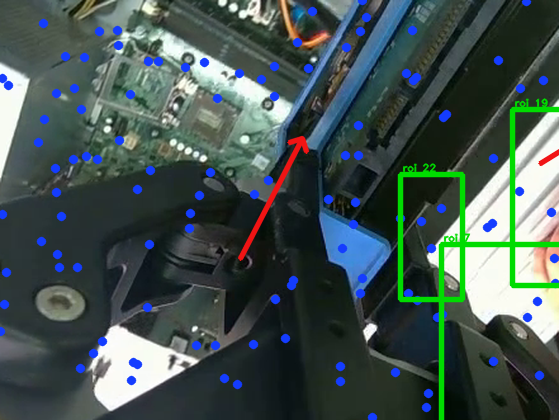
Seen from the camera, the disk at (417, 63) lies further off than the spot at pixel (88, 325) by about 2.0 inches.
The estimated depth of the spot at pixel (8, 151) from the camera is 12.7 inches.
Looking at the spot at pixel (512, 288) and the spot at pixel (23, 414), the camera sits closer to the spot at pixel (23, 414).
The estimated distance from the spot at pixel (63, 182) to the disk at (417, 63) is 16.4 inches.
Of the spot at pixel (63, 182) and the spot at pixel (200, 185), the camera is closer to the spot at pixel (200, 185).
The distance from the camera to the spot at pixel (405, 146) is 4.9 inches.
